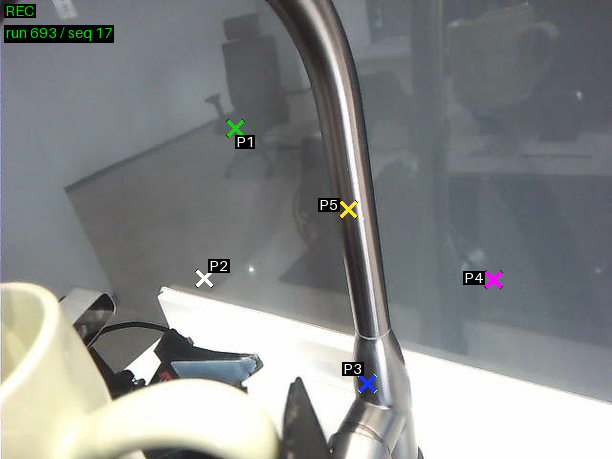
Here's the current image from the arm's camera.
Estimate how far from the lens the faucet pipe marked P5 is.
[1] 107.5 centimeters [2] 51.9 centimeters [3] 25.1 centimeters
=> [3]
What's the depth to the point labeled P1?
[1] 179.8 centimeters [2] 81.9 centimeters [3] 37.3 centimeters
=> [3]
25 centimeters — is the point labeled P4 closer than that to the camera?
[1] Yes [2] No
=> [2]
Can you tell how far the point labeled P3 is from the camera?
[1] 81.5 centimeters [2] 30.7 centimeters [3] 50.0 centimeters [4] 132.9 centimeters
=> [2]
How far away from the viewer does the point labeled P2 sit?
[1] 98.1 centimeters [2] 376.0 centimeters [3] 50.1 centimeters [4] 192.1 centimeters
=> [3]
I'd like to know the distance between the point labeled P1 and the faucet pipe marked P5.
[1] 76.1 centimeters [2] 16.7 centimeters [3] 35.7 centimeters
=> [2]
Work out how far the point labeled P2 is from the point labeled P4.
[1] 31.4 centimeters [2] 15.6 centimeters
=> [1]
